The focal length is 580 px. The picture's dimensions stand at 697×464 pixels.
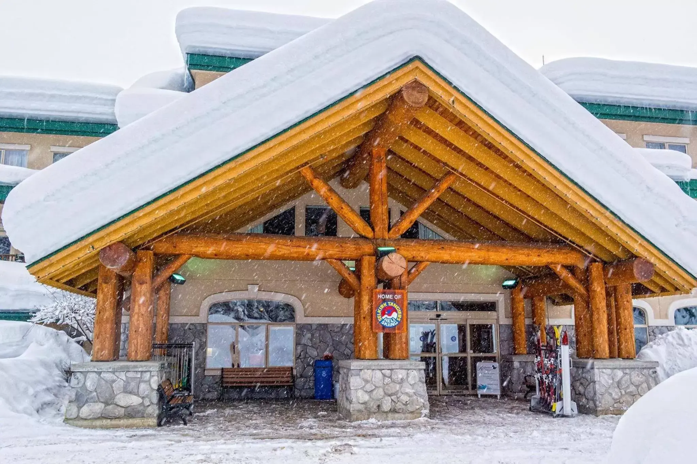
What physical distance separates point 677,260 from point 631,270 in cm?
76

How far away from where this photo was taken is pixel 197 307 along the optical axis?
1332 cm

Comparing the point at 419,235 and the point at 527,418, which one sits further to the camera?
the point at 419,235

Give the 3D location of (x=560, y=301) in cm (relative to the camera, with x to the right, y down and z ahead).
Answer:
(523, 172, 1430)

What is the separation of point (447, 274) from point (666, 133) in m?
8.20

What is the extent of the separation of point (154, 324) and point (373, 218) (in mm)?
6188

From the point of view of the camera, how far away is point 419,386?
31.8 ft

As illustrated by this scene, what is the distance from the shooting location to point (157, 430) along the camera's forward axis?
8.36m

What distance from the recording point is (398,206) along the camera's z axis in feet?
47.3

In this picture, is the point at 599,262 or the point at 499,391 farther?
the point at 499,391

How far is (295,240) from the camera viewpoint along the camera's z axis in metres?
10.1

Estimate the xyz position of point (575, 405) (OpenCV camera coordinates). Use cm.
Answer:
(413, 316, 1052)

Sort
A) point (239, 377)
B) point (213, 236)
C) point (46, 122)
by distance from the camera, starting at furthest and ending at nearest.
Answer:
point (46, 122) > point (239, 377) > point (213, 236)

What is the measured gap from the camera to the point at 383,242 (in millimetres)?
10141

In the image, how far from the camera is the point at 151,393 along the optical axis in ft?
28.9

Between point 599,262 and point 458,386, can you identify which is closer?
point 599,262

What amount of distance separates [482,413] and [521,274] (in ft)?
15.4

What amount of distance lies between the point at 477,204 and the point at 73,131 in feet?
35.8

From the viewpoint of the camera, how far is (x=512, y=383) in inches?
548

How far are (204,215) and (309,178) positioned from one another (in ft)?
6.12

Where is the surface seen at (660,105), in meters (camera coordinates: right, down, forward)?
(9.05, -3.66, 16.77)

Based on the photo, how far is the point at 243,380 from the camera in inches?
513

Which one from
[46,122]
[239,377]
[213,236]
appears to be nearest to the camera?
[213,236]
